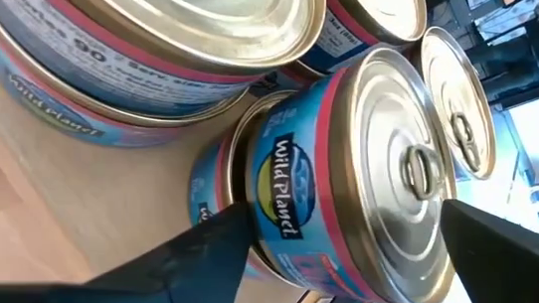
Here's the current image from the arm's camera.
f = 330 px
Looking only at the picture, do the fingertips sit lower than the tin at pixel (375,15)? Yes.
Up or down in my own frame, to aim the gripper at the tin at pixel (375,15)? Move the gripper up.
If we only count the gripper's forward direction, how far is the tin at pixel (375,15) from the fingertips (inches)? 2.3 inches.
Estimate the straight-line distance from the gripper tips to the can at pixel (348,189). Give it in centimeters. It measures 2.4 centimeters.
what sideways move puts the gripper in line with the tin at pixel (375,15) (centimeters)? Just about 1.6 centimeters right.
